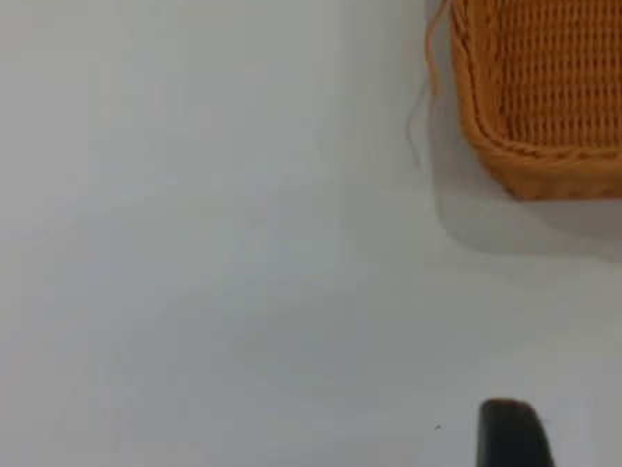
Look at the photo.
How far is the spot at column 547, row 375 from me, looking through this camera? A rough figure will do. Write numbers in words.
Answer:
forty-nine centimetres
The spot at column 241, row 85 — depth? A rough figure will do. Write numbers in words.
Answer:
sixty-one centimetres
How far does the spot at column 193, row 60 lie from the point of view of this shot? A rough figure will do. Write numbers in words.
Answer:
sixty-three centimetres
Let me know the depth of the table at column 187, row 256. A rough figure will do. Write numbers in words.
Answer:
fifty-five centimetres
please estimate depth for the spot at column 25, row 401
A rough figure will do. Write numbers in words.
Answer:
fifty-one centimetres
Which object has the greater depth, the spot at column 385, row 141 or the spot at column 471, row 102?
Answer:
the spot at column 385, row 141
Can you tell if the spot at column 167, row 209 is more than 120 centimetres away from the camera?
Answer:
no
